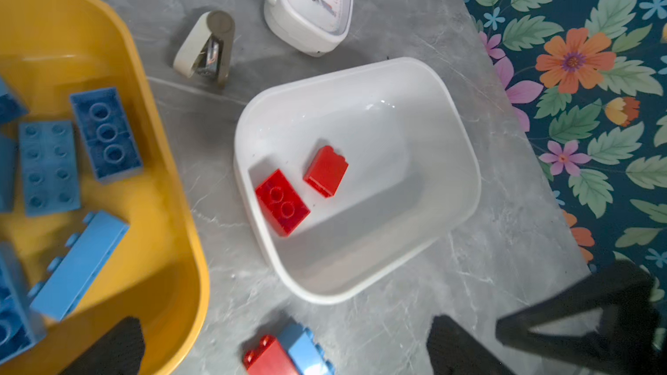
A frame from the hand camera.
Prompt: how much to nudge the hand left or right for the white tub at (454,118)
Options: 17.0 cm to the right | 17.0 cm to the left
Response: 17.0 cm to the right

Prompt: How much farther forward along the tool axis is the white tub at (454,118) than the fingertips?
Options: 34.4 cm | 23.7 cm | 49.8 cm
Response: 23.7 cm

